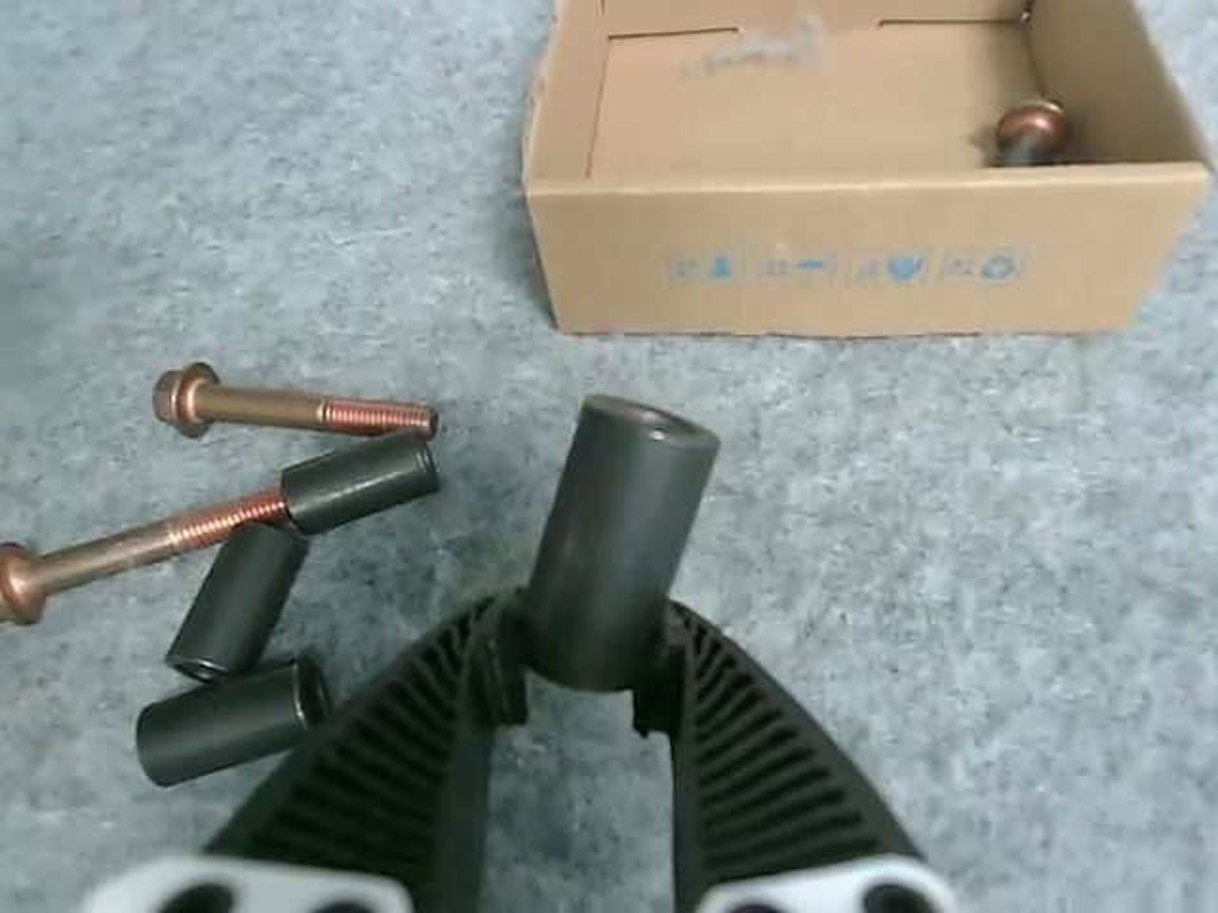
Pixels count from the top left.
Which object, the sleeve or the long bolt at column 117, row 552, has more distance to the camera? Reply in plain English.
Of the sleeve and the long bolt at column 117, row 552, the camera is farther from the long bolt.
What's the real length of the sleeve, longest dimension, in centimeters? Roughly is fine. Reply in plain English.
The longest side of the sleeve is approximately 4 cm.
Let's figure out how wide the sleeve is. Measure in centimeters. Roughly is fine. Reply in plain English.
In reality, the sleeve is 2 cm wide.
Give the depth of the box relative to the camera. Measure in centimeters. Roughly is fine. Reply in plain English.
Seen from the camera, the box lies at a depth of 21 cm.
